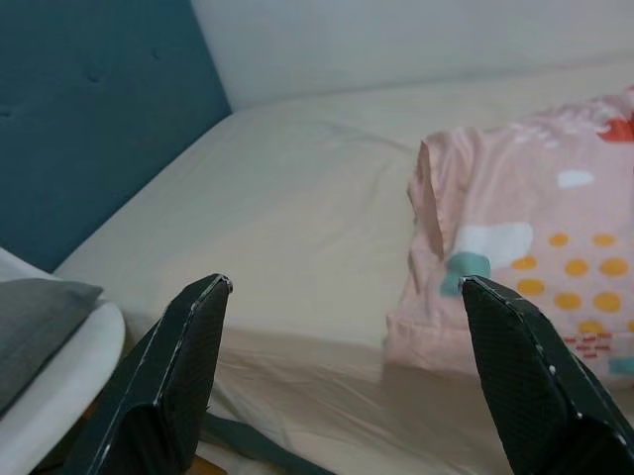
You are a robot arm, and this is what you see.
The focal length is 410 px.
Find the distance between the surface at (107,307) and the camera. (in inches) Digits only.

24

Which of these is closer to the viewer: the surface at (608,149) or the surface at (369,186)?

surface at (608,149)

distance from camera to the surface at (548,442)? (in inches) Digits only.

3

